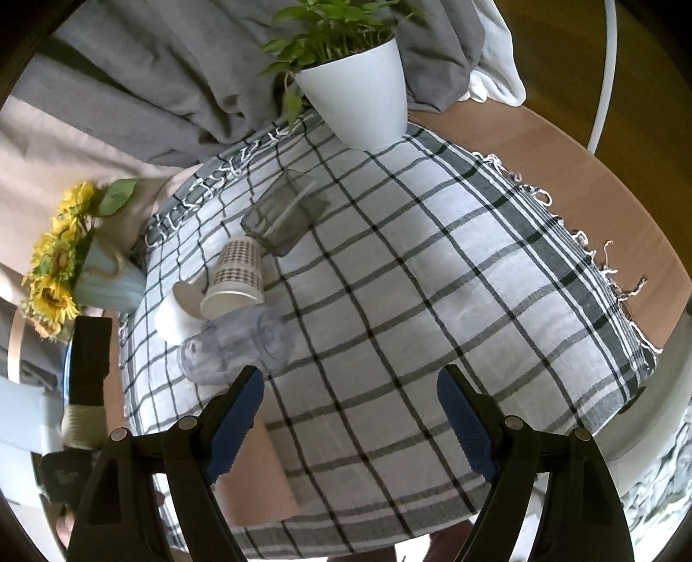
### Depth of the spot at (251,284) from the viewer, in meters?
0.258 m from the camera.

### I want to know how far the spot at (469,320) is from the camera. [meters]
That's 0.217 m.

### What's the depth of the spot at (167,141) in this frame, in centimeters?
About 32.9 cm.

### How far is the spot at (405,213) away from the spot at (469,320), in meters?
About 0.136 m apart.

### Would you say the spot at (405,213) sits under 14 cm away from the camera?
No

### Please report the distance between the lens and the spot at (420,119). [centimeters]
34.4 cm or so.

